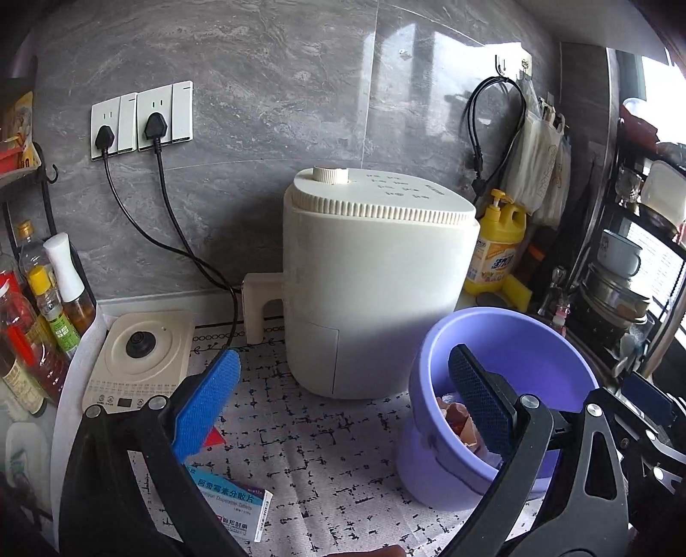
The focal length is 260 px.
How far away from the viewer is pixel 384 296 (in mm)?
230

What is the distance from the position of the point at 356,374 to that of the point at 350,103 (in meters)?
0.375

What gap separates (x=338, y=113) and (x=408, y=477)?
1.548ft

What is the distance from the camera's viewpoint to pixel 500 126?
0.428 metres

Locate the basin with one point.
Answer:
(536, 351)

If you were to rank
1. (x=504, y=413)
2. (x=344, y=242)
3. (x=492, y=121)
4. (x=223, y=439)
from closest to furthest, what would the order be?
(x=504, y=413) < (x=344, y=242) < (x=223, y=439) < (x=492, y=121)

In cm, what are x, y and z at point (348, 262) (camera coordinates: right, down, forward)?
(0.5, -1.0, 21.2)

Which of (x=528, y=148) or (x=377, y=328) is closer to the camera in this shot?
(x=377, y=328)

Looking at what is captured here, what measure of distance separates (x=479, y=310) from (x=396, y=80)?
366 millimetres

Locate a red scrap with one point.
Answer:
(213, 438)

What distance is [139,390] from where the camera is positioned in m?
0.246

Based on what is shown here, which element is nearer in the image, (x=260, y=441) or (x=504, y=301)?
(x=260, y=441)

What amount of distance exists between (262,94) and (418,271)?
1.028 ft

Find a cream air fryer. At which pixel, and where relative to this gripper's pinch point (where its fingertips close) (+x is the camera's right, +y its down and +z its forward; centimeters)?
(377, 279), offset (3.0, -3.1, 9.0)

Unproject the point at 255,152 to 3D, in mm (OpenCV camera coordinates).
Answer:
(-124, -175, 335)

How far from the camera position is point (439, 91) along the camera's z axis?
361 millimetres

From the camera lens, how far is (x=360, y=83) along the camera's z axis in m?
0.324

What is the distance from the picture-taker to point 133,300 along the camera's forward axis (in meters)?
0.364

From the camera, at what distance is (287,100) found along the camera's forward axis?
309 millimetres

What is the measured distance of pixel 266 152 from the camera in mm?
341

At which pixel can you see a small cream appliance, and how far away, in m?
(137, 356), 0.291 m
